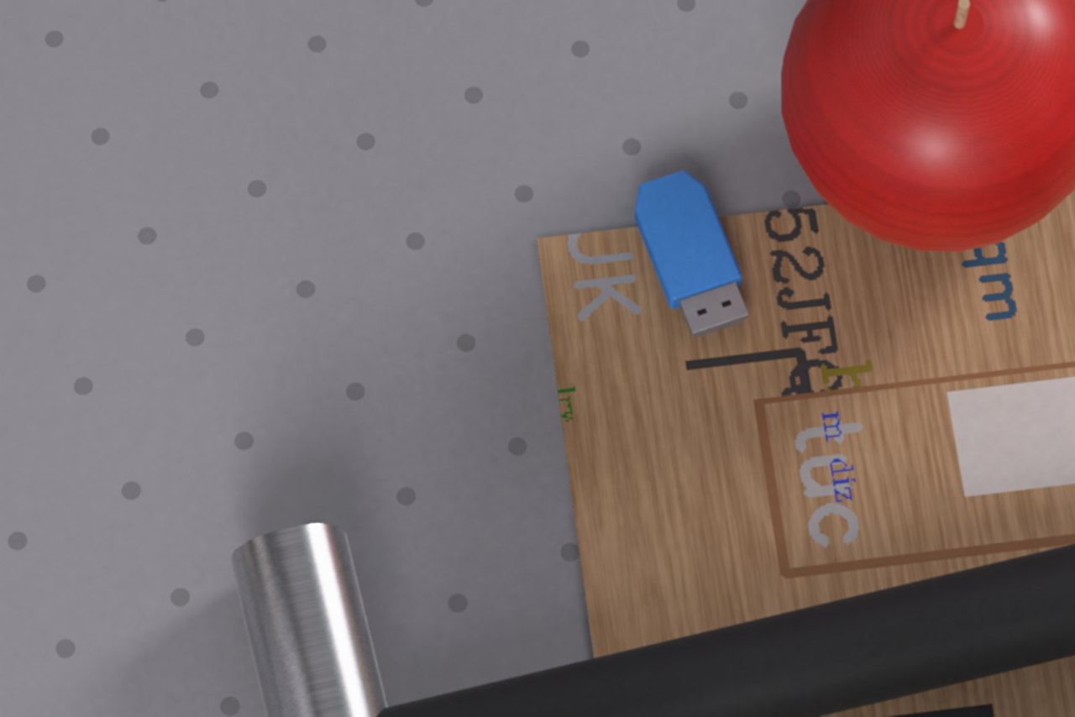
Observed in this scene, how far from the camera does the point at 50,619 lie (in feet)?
2.87

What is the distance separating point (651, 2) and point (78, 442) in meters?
0.18

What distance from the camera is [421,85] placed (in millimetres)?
920

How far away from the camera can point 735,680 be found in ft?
2.76

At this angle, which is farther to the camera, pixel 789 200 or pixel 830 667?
pixel 789 200

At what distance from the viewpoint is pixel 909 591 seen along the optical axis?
852mm

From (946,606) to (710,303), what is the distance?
0.10 meters

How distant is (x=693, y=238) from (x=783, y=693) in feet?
0.39

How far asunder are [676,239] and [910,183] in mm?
69

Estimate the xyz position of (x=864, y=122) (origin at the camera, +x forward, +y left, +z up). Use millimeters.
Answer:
(851, -73, 53)

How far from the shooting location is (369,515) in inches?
34.74

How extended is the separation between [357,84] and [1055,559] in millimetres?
206

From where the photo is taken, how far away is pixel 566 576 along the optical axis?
0.88 metres

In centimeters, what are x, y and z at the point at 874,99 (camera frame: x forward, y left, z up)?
(84.9, -7.5, 5.8)

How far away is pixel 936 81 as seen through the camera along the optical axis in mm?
845

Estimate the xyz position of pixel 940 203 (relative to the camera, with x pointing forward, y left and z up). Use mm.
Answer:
(855, -91, 35)

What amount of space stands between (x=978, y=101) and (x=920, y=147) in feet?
0.05

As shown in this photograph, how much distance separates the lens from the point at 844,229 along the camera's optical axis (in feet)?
2.97

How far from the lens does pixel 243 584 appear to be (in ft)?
2.81
